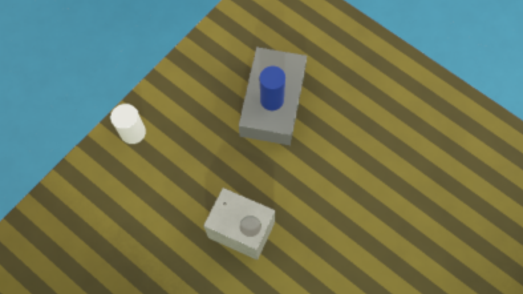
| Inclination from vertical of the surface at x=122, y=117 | 90° |
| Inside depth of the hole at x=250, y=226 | 9 mm |
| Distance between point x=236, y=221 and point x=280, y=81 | 189 mm |
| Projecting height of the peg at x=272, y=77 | 61 mm |
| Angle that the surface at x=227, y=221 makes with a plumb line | 90° |
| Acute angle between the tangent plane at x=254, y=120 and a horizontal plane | 1° |
